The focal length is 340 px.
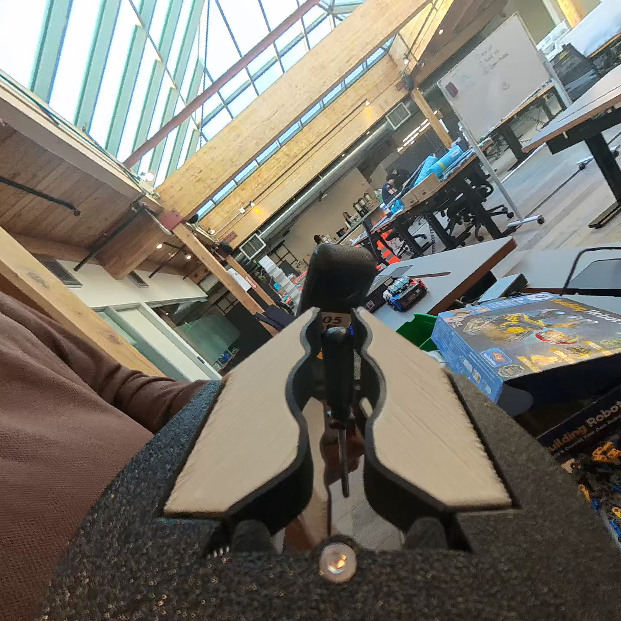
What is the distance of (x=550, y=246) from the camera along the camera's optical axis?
8.088ft

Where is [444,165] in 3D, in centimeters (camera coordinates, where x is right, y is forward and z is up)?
(133.0, 335.8, 137.9)

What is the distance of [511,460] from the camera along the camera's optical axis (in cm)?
6.5

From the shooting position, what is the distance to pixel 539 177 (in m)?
4.156

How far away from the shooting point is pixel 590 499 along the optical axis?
343 mm

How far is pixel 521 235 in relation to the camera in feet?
10.102

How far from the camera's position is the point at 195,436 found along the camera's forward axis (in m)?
0.078

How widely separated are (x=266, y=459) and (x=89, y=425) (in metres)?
0.303

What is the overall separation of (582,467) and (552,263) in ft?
2.102

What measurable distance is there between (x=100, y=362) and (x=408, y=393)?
465mm

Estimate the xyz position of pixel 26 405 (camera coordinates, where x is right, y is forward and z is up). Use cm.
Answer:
(-22.0, 28.1, -7.8)

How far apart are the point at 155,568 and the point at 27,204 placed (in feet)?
16.291

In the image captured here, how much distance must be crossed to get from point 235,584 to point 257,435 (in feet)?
0.105

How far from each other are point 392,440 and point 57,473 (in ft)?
0.891

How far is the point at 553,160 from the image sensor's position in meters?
4.320

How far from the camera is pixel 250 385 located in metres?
0.094

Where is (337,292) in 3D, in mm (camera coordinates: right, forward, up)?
(22, 243, 11)

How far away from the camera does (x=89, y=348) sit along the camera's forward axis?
451 mm
